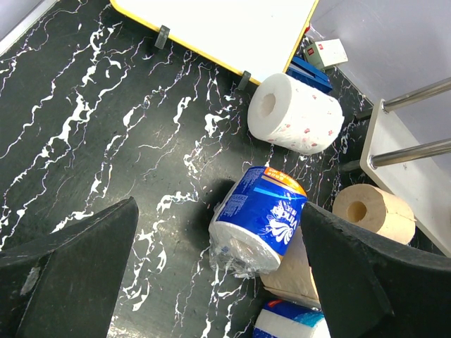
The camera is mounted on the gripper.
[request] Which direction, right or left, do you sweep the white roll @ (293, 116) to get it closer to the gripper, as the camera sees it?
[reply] left
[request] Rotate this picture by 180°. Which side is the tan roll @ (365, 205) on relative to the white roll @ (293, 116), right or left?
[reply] left
